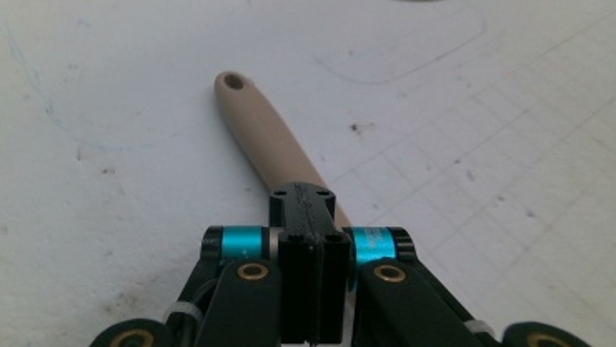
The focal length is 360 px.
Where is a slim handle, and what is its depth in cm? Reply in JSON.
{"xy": [267, 140], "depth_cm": 14.9}
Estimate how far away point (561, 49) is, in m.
0.243
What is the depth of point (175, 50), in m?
0.191
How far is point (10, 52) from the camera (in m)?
0.174
